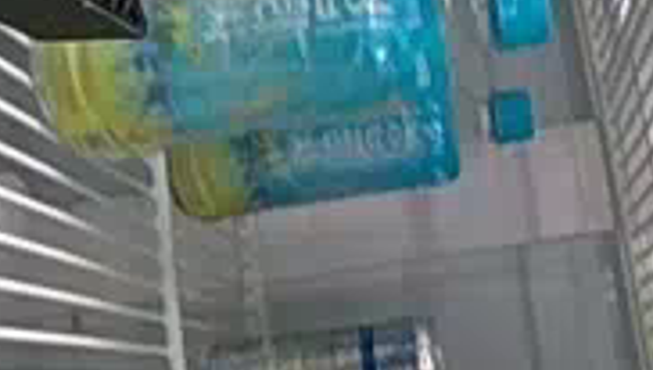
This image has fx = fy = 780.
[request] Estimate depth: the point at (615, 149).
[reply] 54.8 cm or so.
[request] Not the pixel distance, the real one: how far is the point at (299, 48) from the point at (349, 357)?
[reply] That's roughly 16.9 cm.
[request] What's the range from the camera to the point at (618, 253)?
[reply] About 55.2 cm from the camera.
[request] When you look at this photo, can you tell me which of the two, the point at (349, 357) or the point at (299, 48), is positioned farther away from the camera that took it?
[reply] Probably the point at (349, 357).
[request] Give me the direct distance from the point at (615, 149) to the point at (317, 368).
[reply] It comes to 28.5 cm.
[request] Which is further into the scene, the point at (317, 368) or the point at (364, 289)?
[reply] My answer is the point at (364, 289).
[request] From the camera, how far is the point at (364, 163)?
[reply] 43.0 cm, roughly.
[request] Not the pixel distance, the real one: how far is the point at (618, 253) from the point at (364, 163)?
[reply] Just about 23.7 cm.
